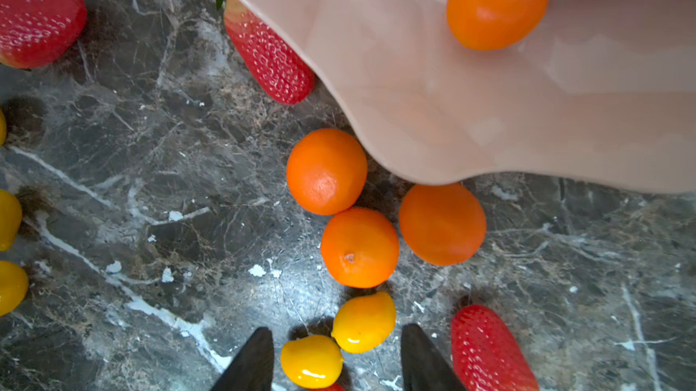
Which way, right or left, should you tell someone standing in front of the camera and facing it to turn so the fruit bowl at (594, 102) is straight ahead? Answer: Left
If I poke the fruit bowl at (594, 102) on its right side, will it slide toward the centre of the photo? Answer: Yes
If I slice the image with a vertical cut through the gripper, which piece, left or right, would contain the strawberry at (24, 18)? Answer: Left
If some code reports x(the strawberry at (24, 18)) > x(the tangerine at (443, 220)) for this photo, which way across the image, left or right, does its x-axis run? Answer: Left
